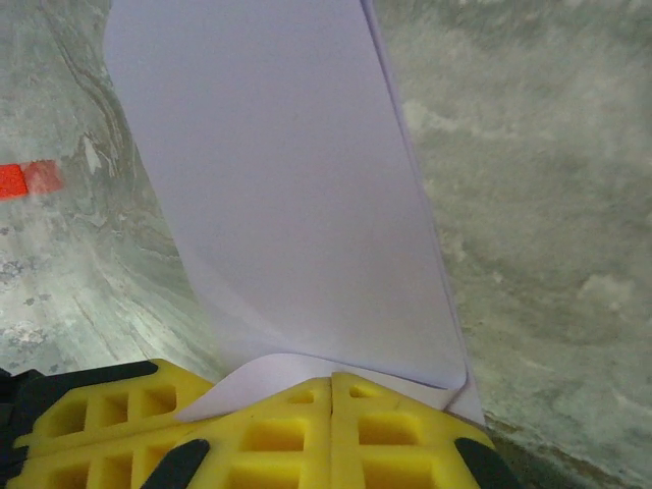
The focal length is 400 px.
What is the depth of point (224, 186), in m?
0.107
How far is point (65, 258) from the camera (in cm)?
33.2
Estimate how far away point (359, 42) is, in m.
0.064
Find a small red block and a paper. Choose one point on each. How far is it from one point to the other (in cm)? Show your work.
Small red block: at (12, 180), depth ~ 37.3 cm
Paper: at (261, 106), depth ~ 8.6 cm
Gap across the image ~ 28.5 cm
Depth gap = 37.3 - 8.6 = 28.7 cm
Total distance = sqrt(gap across the image**2 + depth gap**2) = sqrt(28.5**2 + 28.7**2) = 40.4 cm
